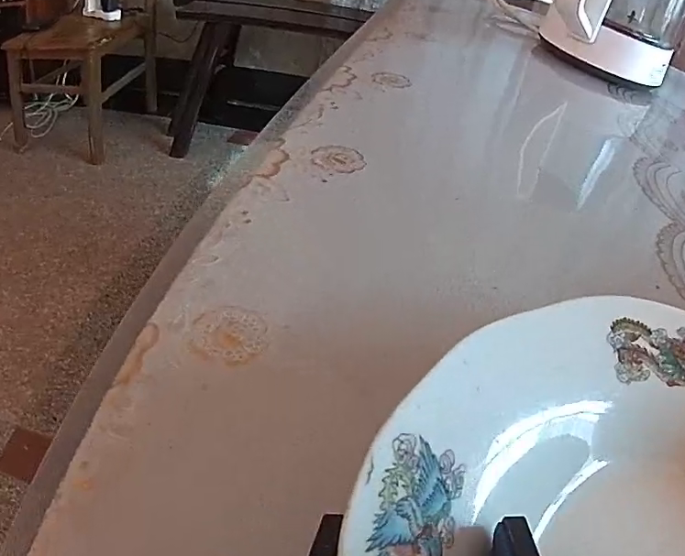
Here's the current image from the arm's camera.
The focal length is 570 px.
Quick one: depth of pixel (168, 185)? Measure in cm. It's roughly 165.0 cm from the lens.
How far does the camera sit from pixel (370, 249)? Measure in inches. That's 8.6 in.
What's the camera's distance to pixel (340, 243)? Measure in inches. Somewhere near 8.6 in.
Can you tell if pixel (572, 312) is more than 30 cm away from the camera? No
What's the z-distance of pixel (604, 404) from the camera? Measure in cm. 14.0 cm or so.
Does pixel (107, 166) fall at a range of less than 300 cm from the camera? Yes
